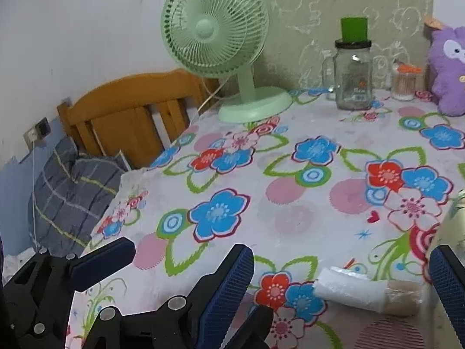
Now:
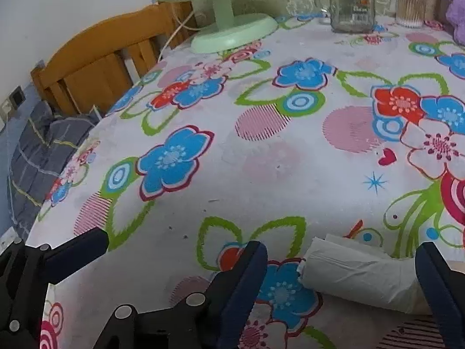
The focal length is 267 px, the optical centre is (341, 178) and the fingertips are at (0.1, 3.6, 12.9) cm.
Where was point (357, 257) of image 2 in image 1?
[351, 280]
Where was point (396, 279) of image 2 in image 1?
[374, 292]
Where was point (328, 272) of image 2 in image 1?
[332, 288]
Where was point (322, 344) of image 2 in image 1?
[327, 332]
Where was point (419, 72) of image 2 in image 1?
[405, 146]
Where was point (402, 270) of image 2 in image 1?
[378, 287]
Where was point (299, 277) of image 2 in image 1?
[313, 291]
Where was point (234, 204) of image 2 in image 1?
[268, 247]
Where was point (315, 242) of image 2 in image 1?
[324, 271]
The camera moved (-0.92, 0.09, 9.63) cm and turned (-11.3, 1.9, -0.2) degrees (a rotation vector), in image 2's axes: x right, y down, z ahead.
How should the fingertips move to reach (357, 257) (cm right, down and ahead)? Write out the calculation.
In image 1: (351, 280)
Lens distortion: too large to triangulate
Estimated depth ≈ 13.3 cm
Right of the camera ≈ 0.9 cm
Down from the camera ≈ 4.1 cm
Offset = (right, down, depth) - fingertips = (0.9, 4.1, 13.3) - (0.1, 3.6, 12.9) = (0.8, 0.5, 0.4) cm
Between the fingers? yes
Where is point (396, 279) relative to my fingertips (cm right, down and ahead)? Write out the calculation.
In image 1: (374, 292)
Lens distortion: too large to triangulate
Estimated depth ≈ 12.4 cm
Right of the camera ≈ 2.7 cm
Down from the camera ≈ 5.0 cm
Offset = (right, down, depth) - fingertips = (2.7, 5.0, 12.4) - (0.1, 3.6, 12.9) = (2.6, 1.4, -0.5) cm
Between the fingers? maybe
